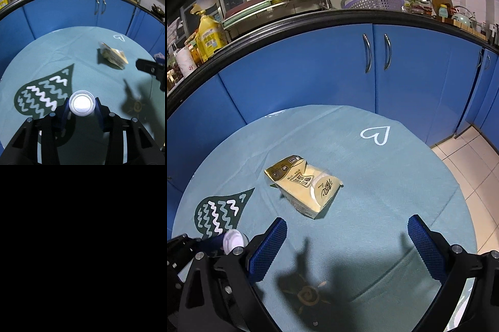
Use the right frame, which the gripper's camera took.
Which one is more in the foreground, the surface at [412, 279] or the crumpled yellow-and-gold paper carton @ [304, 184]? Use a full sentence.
Between the surface at [412, 279] and the crumpled yellow-and-gold paper carton @ [304, 184], the one that comes first in depth is the surface at [412, 279].
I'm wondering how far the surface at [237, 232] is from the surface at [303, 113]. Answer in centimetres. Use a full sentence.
Measured point to point, the surface at [303, 113] and the surface at [237, 232] are 24.3 cm apart.
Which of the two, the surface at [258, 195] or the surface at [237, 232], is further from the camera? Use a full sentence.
Of the surface at [258, 195] and the surface at [237, 232], the more distant from the viewpoint is the surface at [258, 195].
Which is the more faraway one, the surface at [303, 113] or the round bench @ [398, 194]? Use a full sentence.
Of the surface at [303, 113] and the round bench @ [398, 194], the camera is farther from the surface at [303, 113].
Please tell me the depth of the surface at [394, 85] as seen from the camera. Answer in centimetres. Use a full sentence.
Seen from the camera, the surface at [394, 85] lies at a depth of 43.3 cm.
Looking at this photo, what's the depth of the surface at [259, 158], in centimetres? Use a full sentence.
Looking through the camera, the surface at [259, 158] is about 24.7 cm away.
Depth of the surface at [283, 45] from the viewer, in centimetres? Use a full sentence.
The camera's distance to the surface at [283, 45] comes out to 24.9 cm.
